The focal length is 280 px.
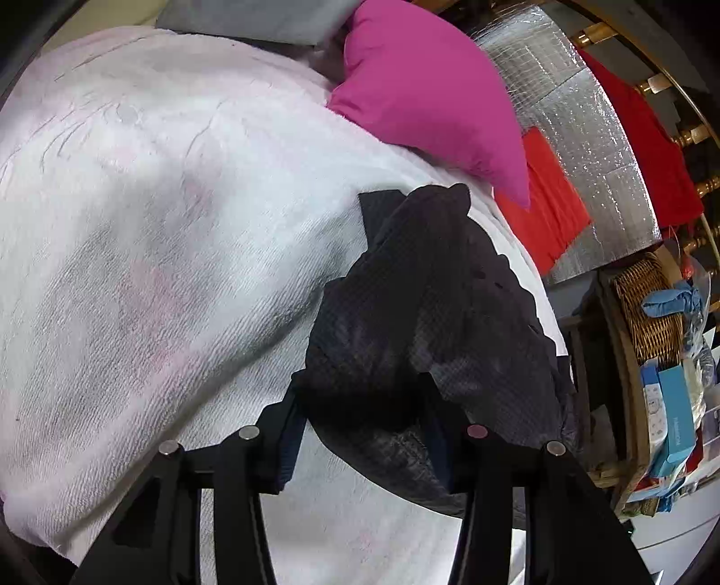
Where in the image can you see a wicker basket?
(651, 335)

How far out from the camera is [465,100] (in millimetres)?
281

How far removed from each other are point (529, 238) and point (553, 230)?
0.414ft

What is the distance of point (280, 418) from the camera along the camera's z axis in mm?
83

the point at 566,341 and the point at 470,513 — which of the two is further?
the point at 566,341

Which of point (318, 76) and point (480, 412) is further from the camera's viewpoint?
point (318, 76)

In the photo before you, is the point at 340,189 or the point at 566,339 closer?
the point at 340,189

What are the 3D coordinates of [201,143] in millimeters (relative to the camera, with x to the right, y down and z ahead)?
(-109, -113, 141)

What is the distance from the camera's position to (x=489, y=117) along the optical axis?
31.1 centimetres

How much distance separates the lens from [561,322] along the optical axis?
1.030m

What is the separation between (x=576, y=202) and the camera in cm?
67.7

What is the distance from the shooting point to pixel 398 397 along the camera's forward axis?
11.2 centimetres

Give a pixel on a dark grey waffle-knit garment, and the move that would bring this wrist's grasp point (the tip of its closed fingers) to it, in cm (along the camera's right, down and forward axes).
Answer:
(431, 324), offset (3.6, -2.7, 0.3)

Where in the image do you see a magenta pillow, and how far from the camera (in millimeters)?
(431,90), 260 millimeters

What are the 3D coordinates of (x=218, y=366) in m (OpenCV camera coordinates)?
(-0.065, 0.026, 0.113)

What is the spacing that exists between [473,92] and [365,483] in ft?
1.554

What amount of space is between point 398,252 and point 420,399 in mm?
76

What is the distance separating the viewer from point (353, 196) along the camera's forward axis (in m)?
0.221

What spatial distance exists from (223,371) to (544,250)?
889 mm

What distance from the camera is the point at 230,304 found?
0.126m

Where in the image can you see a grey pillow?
[252,17]

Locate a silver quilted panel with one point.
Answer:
(580, 134)
